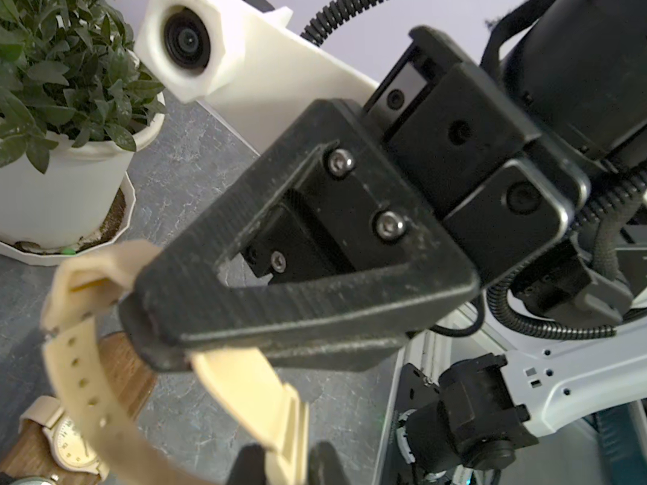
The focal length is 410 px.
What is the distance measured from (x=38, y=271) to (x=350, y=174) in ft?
1.177

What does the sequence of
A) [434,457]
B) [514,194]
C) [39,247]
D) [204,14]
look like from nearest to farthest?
[514,194] < [204,14] < [39,247] < [434,457]

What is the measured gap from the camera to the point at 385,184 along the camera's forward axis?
96 mm

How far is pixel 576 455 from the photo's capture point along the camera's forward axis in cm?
69.1

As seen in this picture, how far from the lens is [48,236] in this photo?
13.17 inches

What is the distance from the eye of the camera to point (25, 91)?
0.746 ft

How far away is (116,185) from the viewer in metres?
0.349

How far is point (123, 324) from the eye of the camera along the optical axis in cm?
7.2

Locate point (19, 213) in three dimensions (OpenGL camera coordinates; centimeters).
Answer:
(-24.8, 2.2, -30.5)

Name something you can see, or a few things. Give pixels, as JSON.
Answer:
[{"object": "brown wooden stand", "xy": [125, 364]}, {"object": "watch", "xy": [95, 413]}]

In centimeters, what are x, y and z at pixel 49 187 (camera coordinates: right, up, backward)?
(-21.0, 4.0, -28.8)

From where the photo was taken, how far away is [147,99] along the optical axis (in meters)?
0.319

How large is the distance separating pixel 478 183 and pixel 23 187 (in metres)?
0.321

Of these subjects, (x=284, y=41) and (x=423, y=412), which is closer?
(x=284, y=41)

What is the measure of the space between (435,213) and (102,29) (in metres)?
0.281

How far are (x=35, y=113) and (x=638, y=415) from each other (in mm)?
892

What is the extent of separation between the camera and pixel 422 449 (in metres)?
0.450

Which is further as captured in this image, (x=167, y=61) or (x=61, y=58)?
(x=61, y=58)
